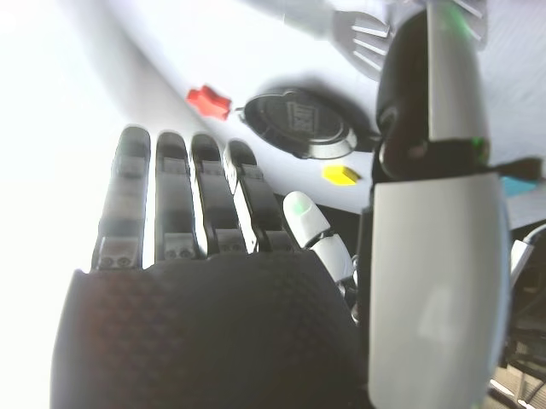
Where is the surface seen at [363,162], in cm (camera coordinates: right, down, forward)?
(14.3, -9.3, 44.0)

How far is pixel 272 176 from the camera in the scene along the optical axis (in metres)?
0.685

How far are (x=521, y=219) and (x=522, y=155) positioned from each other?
0.215m

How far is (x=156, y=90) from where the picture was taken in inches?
15.34

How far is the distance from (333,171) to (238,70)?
0.829 ft

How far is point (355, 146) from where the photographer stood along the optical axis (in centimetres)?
36.1

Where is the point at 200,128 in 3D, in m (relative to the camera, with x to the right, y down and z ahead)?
(-0.134, -0.165, 0.487)

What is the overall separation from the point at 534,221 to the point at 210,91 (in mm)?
556

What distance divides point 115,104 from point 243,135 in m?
0.203

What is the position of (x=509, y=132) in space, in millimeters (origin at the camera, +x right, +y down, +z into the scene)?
(241, -89, 265)

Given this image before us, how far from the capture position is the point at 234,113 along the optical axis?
0.411 meters

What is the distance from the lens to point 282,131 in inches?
15.68

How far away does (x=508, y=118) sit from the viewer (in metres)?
0.248

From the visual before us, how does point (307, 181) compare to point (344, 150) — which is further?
point (307, 181)

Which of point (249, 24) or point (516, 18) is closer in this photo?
point (516, 18)

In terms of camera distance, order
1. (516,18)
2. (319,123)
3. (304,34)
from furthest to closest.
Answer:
(319,123) → (304,34) → (516,18)

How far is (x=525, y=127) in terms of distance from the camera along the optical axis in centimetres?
25.2

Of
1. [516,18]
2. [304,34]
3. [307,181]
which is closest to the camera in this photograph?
[516,18]

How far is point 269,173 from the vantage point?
0.666 meters

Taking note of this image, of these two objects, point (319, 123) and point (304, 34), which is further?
point (319, 123)

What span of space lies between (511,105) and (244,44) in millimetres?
259

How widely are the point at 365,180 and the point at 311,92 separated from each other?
25.3 centimetres

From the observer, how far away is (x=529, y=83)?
8.13 inches
